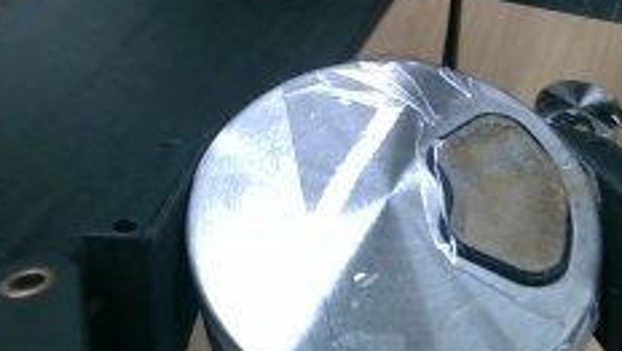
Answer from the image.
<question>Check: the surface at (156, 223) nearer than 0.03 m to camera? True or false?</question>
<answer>False</answer>
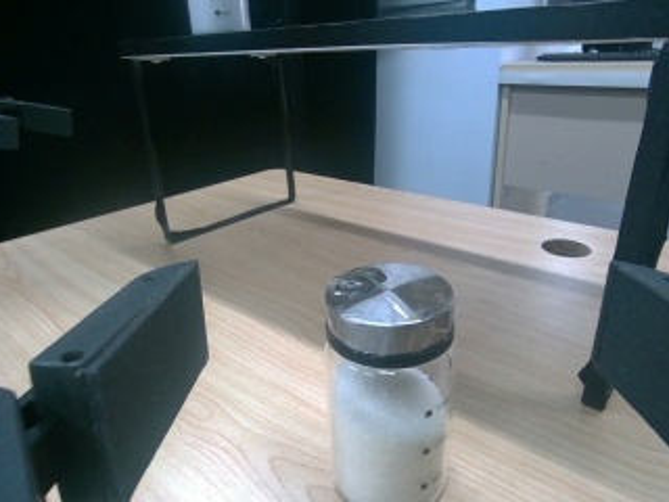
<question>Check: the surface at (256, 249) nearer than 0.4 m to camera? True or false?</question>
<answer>False</answer>
